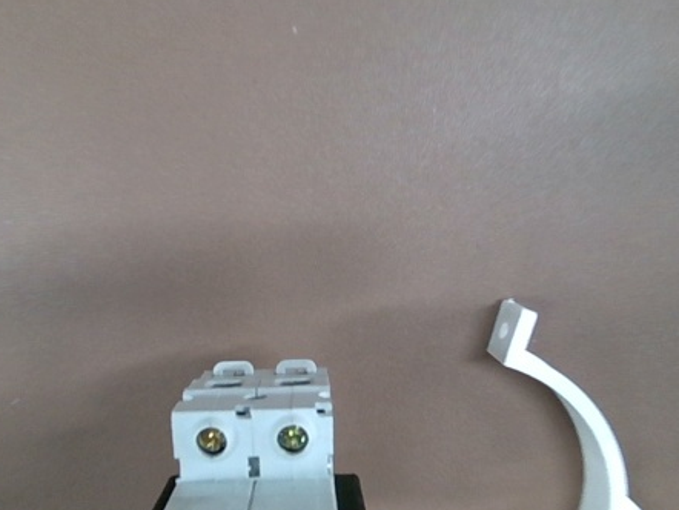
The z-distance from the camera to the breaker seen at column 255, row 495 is 124 millimeters.
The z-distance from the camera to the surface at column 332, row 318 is 224 millimeters.
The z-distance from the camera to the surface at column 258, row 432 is 130 millimeters.
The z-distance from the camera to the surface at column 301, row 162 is 218 millimeters.
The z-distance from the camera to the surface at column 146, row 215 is 217 millimeters.
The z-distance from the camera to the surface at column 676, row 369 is 232 millimeters.
